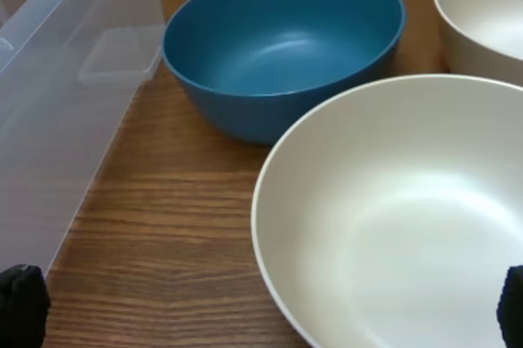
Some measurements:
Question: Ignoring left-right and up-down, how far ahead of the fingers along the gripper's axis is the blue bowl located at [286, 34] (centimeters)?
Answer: Around 32.8 cm.

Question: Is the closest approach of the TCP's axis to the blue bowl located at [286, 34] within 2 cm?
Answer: No.

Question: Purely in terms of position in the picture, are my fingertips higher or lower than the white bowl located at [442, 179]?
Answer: Lower.

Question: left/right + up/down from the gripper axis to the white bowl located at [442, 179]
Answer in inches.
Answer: 3.9 in to the right, 2.9 in down.

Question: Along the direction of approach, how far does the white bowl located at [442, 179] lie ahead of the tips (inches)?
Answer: Around 6.4 in.

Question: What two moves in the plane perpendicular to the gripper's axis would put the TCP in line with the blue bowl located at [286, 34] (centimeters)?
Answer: 1.4 cm to the right, 3.3 cm down.

